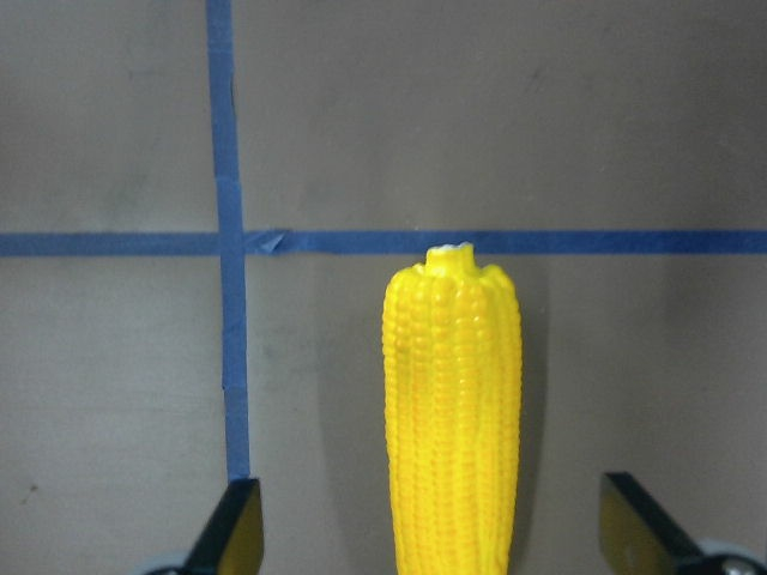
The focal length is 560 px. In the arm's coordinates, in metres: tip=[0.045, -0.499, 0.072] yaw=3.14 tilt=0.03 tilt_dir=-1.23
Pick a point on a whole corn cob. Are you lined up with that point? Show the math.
Whole corn cob: pixel (451, 312)
Going straight down, the gripper lands at: (422, 448)
Error right in the picture ~ 0.010 m
Error up in the picture ~ 0.047 m
Picture right, in the arm's axes = (cos(yaw), sin(yaw)) = (cos(3.14), sin(3.14)) = (-1.000, 0.002)
Picture up, in the arm's axes = (-sin(yaw), cos(yaw)) = (-0.002, -1.000)
Move = error right * picture right + error up * picture up = 0.010 * (-1.000, 0.002) + 0.047 * (-0.002, -1.000) = (-0.010, -0.047) m
New position = tip + move = (0.045, -0.499) + (-0.010, -0.047) = (0.035, -0.546) m
Length of the move = sqrt((-0.010)**2 + (-0.047)**2) = 0.048 m
Lined up (within 0.02 m)? 0.048 >= 0.02, so no
